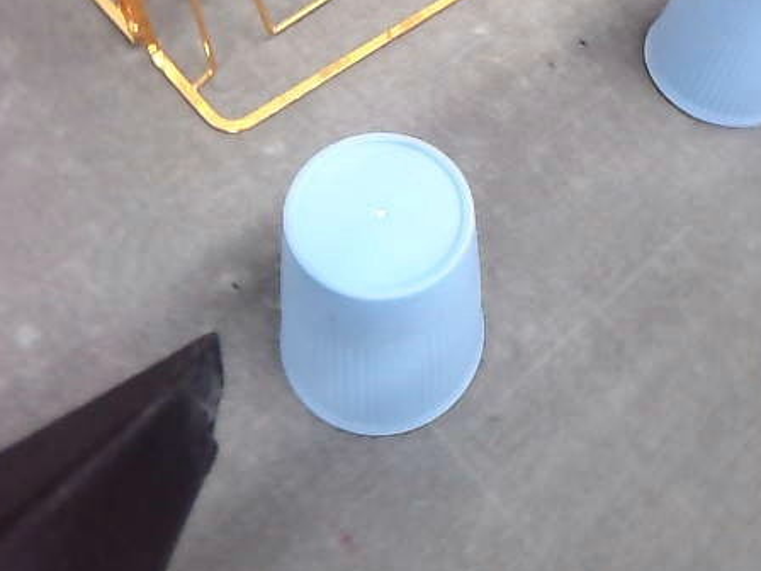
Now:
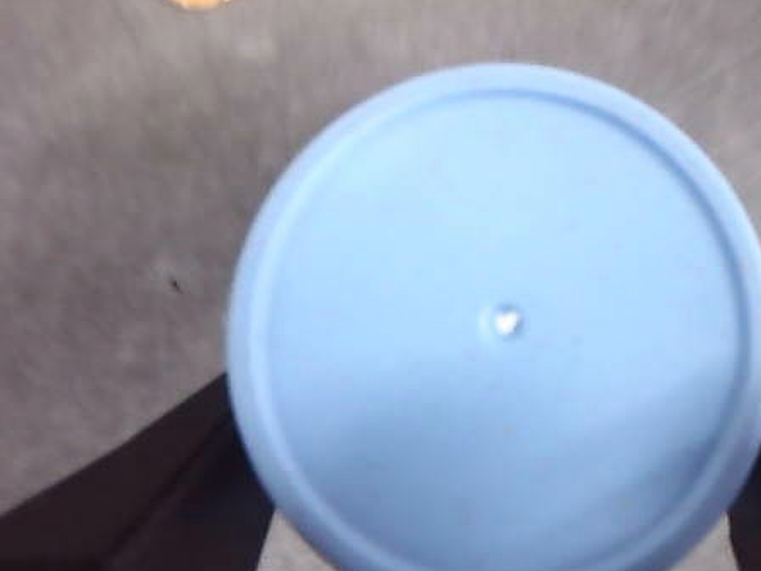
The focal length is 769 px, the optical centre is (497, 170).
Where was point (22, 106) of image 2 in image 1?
[137, 198]
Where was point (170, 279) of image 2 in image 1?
[232, 282]
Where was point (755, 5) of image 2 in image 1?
[584, 82]
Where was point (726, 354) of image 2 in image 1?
moved
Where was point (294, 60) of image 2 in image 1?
[298, 152]
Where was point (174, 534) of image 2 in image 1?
on the gripper
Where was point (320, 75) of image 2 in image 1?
hidden
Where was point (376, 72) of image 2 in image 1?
hidden
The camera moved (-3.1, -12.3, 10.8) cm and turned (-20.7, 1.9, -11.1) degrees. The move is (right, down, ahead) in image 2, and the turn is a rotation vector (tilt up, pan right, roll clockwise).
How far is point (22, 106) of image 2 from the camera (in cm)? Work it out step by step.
Same point in image 1: (137, 198)
Lens distortion: small
Corrected for the turn = (137, 198) rotated by (20.7, -1.9, 11.1) degrees = (108, -171)
Shift in y = -171 - 106 = -277 px
Pixels from centre = -171 - 170 = -341 px
Depth = (focal length * move down - pixels from centre * move ahead) / shift = (769 * (-12.3) - (-341) * 10.8) / (-277) = (-9458.7 - (-3682.8)) / (-277) = -5775.9 / (-277) = 20.9 cm
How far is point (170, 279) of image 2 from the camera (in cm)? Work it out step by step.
Same point in image 1: (232, 282)
Lens distortion: small
Corrected for the turn = (232, 282) rotated by (20.7, -1.9, 11.1) degrees = (206, -57)
Shift in y = -57 - 279 = -336 px
Pixels from centre = -57 - 170 = -227 px
Depth = (focal length * move down - pixels from centre * move ahead) / shift = (769 * (-12.3) - (-227) * 10.8) / (-336) = (-9458.7 - (-2451.6)) / (-336) = -7007.1 / (-336) = 20.9 cm
